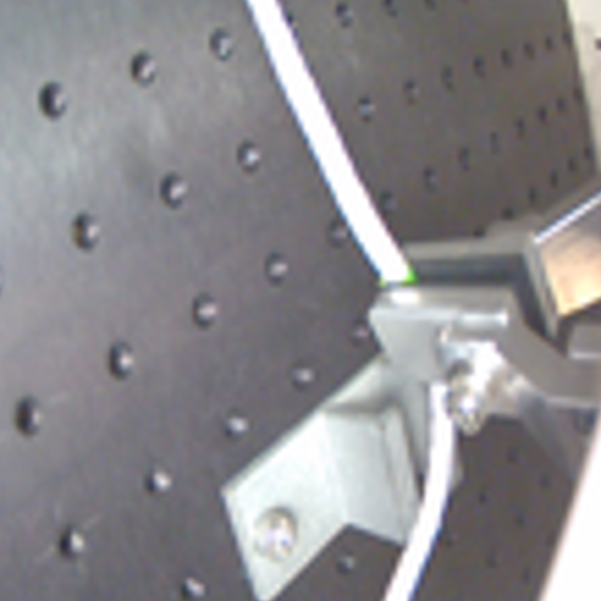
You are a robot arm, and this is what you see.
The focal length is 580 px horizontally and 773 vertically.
1. i need the depth for the point at [107, 410]
[cm]
13.2 cm
2. Checking: how far is the point at [184, 294] from my camera right now? [cm]
14.5 cm
3. Measured from the camera, is the point at [482, 124] farther than the point at [162, 173]? Answer yes or no.
yes
4. How far do you reckon the point at [482, 124] is from the point at [410, 63]? [cm]
4.7 cm
5. Work out how far the point at [460, 598] is from the camera's viewpoint. [cm]
22.1 cm
6. Depth-wise, which is further back, the point at [228, 372] or the point at [410, 63]?
the point at [410, 63]
